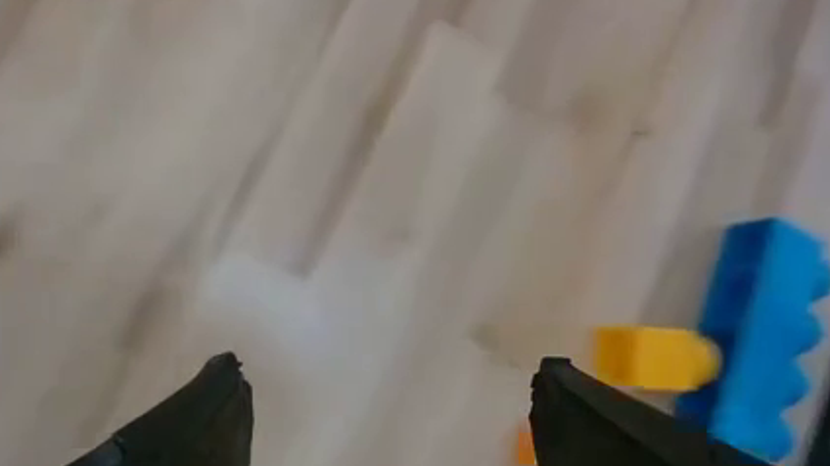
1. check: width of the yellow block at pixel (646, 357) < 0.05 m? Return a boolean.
true
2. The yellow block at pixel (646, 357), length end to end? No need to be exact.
0.06 m
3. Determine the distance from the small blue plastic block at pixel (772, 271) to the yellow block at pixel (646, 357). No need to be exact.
0.10 m
